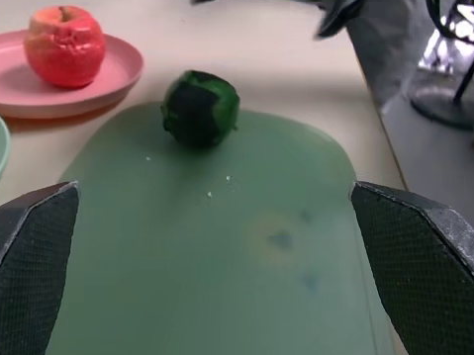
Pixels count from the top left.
Which 3D move takes the pink-red apple at (x=65, y=46) to the dark green-and-black ball at (x=200, y=108), stated as camera left/right, up/down and forward/back distances? (Unit: centimeters)
Answer:
right by 11.5; down by 6.3; back by 6.2
Does the dark green-and-black ball measure narrower than 10 centimeters?
Answer:
Yes
Is the pink-red apple too wide to fit between gripper fingers that open to 10 centimeters?
Answer:
No
